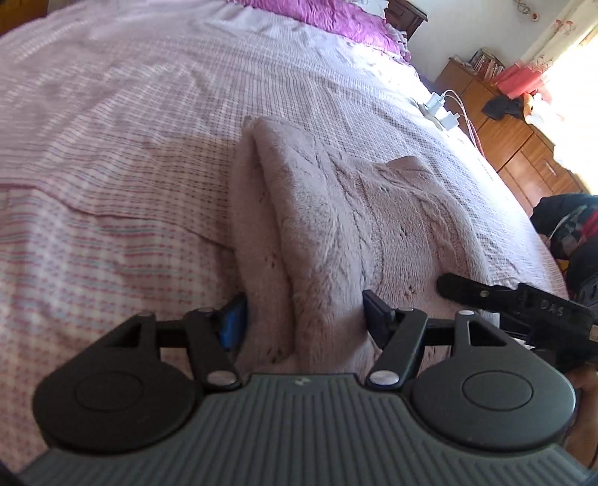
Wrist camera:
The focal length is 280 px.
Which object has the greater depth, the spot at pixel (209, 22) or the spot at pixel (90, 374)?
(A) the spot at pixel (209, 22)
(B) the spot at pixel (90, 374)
(A)
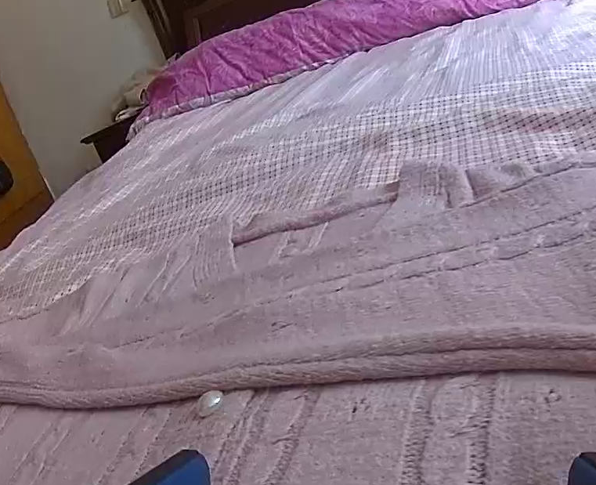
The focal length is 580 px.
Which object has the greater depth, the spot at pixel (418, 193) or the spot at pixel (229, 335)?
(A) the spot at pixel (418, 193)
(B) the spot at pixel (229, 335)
(A)
